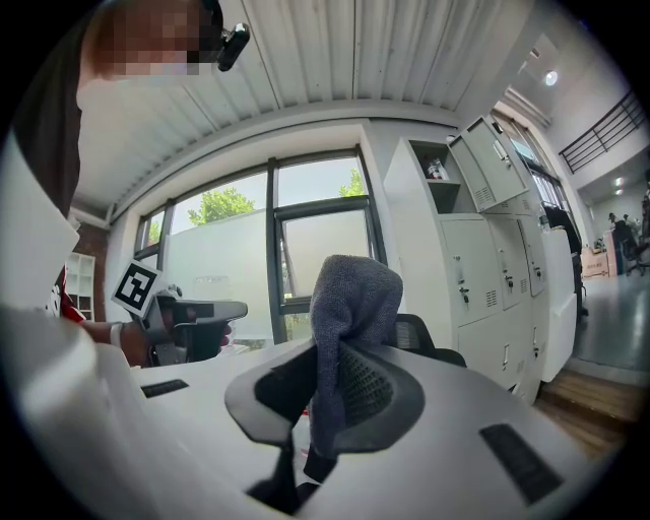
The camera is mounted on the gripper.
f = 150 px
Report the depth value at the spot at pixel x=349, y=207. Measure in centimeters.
Roughly 140.0 cm
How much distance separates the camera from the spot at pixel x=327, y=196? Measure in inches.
Roughly 59.7 in
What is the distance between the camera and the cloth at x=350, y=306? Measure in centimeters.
Roughly 9.7 cm
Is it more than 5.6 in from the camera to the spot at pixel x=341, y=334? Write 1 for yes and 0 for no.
0
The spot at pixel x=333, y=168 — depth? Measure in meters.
Roughly 1.579 m
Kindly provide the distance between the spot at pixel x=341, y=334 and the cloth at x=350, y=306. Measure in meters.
Roughly 0.019 m
